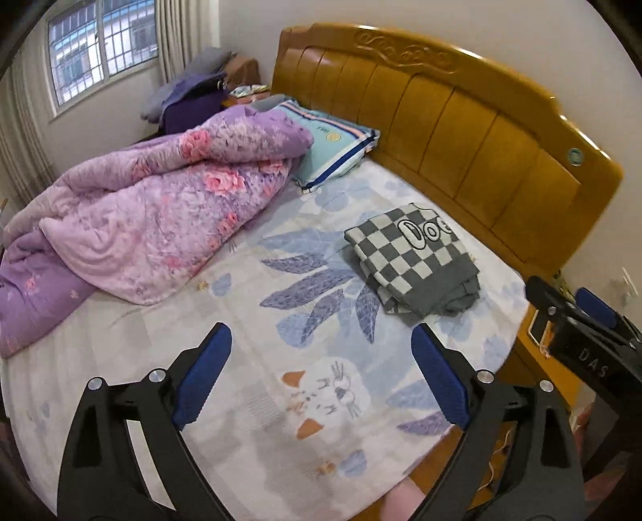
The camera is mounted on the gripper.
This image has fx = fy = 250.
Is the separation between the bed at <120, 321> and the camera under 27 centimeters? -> no
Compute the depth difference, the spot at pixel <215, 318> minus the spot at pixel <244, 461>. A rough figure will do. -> 21 centimeters
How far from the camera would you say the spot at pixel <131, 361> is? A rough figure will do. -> 46 centimeters
